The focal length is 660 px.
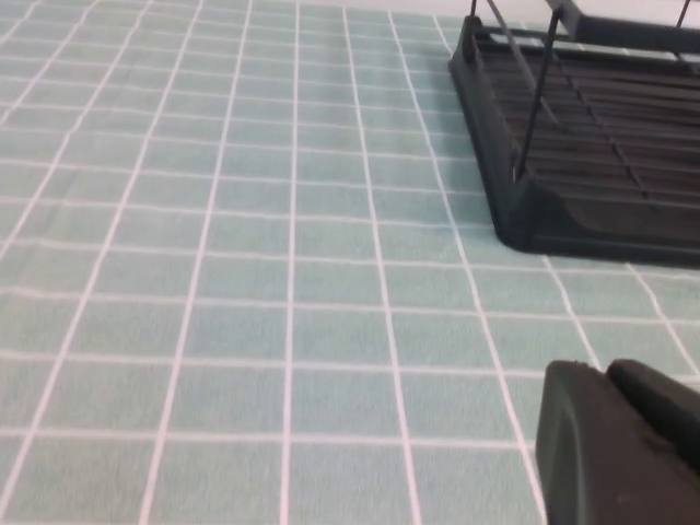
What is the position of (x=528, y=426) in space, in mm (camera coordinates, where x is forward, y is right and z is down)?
(317, 83, 74)

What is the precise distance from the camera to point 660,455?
0.263 ft

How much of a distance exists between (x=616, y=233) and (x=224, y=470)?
281 millimetres

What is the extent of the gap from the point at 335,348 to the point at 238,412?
64 mm

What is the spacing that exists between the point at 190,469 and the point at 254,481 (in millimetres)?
29

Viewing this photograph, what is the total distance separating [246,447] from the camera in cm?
30.3

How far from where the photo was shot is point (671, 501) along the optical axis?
6.8cm

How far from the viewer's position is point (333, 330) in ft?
1.21

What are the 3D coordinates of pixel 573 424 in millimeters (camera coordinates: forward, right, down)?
(96, 32, 22)

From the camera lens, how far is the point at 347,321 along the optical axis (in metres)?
0.37

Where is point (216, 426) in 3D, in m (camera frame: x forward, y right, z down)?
(0.313, -0.064, 0.073)

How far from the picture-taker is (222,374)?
1.113ft

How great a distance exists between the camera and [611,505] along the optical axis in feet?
0.22

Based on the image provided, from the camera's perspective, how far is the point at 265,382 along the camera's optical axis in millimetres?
336

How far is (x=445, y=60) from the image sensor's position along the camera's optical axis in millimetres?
718
